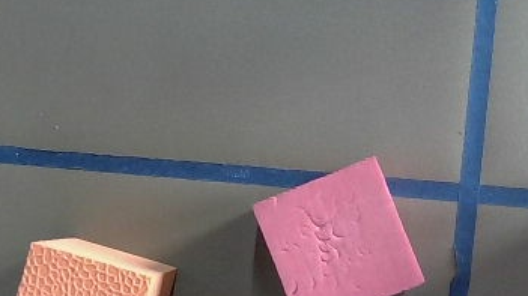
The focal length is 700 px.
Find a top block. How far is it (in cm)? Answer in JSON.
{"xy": [342, 254], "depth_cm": 31.1}
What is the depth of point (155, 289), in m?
0.330
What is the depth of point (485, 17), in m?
0.361
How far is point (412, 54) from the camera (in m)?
0.365
